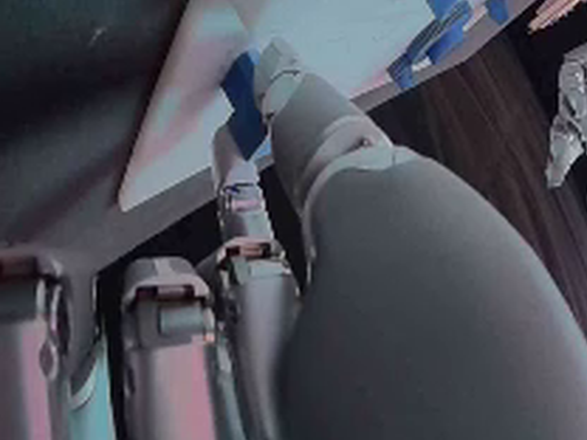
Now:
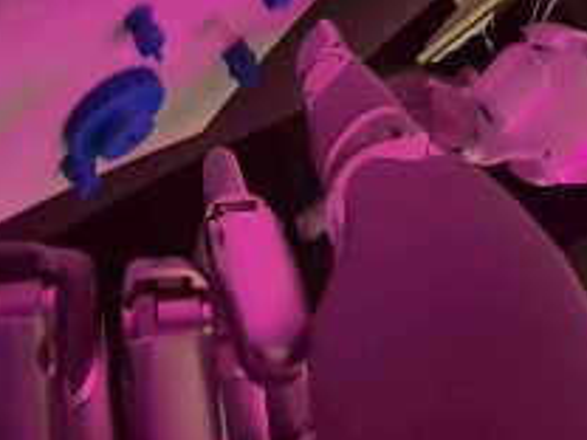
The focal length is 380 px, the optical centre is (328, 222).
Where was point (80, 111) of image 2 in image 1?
[422, 41]
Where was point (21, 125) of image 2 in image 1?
[400, 43]
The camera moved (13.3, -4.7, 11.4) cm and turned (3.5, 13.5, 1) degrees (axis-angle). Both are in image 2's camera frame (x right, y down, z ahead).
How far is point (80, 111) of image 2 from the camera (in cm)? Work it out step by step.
Match in image 1: (422, 41)
Lens distortion: too large to triangulate
Depth ≈ 17.2 cm
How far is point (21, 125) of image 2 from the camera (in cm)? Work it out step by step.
Match in image 1: (400, 43)
Lens distortion: too large to triangulate
Depth ≈ 14.3 cm
